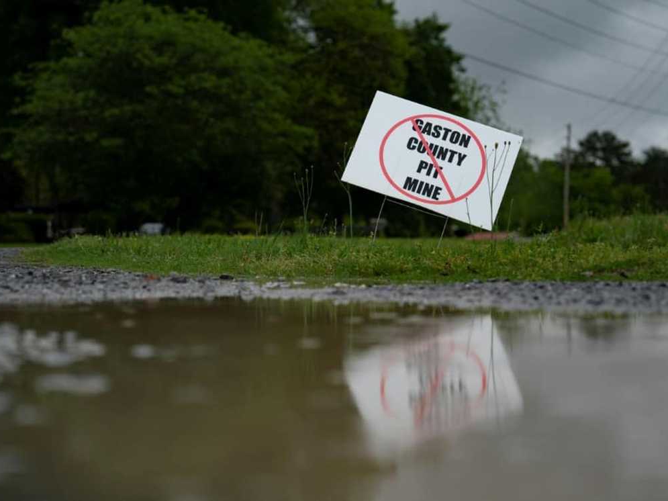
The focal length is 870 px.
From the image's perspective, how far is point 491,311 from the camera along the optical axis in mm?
6993

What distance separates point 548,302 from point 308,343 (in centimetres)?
304

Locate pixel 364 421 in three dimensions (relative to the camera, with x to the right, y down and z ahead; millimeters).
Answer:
(118, 666, 3390)

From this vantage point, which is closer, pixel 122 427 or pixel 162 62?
pixel 122 427

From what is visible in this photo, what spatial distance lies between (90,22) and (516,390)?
37.8 m

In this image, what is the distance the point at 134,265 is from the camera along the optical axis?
12.9 meters

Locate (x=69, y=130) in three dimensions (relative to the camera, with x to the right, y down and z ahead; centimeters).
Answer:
(-928, -420, 3054)

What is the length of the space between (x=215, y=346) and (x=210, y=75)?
90.1ft

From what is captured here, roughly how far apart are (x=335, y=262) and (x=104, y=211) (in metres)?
28.0

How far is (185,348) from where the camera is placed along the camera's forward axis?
5.10 metres

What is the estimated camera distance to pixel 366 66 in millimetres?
46089

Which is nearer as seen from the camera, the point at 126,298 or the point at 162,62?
the point at 126,298

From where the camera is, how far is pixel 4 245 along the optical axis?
28.9 m

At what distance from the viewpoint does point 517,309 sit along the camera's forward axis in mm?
7156

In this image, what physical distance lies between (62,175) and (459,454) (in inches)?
1262

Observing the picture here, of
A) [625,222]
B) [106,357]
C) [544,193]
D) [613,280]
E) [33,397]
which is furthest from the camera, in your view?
[544,193]

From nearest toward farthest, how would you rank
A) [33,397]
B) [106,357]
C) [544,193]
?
[33,397] < [106,357] < [544,193]

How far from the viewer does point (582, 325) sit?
19.9 ft

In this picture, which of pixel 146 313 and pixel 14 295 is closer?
pixel 146 313

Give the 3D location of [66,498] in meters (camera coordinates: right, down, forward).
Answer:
(-0.79, 0.74, 2.58)

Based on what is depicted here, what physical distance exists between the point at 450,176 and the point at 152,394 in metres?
9.50

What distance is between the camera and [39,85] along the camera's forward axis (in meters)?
31.8

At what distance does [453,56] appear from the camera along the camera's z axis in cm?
5642
